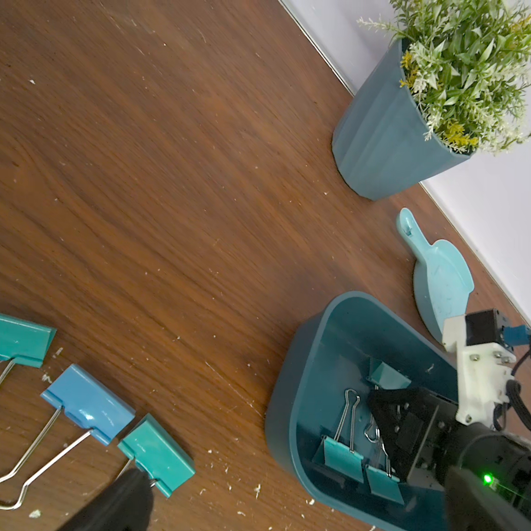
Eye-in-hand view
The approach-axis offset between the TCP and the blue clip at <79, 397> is 0.088 meters.
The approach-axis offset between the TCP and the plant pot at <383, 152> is 0.301 meters.
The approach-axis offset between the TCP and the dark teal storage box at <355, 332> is 0.226 meters.
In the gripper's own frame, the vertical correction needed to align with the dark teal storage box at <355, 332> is 0.104 meters down.
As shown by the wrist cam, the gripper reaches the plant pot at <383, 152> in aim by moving up.
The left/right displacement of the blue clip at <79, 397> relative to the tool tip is 0.139 meters to the left.
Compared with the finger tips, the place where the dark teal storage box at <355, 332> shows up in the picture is higher.
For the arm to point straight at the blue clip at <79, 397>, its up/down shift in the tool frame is 0.059 meters down.
